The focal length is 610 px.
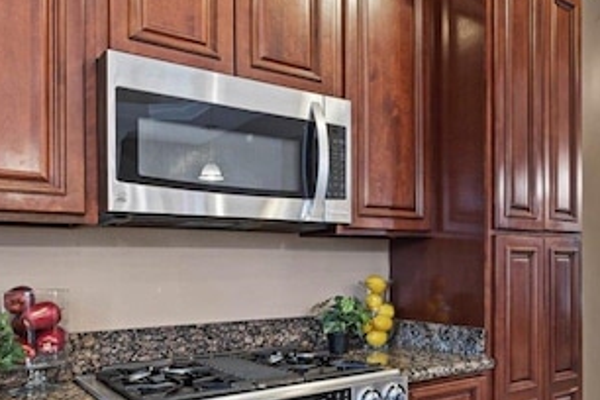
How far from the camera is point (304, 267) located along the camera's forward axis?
261 centimetres

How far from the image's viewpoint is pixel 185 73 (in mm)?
1997

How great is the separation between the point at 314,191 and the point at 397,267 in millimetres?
764

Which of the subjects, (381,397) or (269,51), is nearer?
(381,397)

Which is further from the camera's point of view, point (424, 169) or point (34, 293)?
point (424, 169)

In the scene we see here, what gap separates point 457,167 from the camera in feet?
7.90

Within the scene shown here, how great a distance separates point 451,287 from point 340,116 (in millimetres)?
805

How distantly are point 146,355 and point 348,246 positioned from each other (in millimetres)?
941

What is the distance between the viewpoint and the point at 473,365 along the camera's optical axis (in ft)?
7.06

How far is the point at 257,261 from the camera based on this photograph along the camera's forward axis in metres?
2.51

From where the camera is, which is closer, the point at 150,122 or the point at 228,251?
the point at 150,122

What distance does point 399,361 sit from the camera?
2.20 meters

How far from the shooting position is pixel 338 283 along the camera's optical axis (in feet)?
8.80

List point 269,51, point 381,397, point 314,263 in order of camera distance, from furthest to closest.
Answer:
point 314,263, point 269,51, point 381,397

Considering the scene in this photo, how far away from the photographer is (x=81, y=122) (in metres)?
1.93

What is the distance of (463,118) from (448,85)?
18 centimetres

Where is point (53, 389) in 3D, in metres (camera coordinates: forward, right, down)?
(1.94, -0.70, 0.56)

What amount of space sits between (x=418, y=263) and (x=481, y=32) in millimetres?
979

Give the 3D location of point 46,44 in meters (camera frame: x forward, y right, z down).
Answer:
(1.91, -0.67, -0.42)

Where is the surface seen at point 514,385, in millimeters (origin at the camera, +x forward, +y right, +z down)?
(2267, 847, 734)

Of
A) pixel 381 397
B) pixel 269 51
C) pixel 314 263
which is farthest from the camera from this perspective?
pixel 314 263

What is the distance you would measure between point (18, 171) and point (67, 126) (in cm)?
18

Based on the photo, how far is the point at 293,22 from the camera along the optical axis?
2275 millimetres
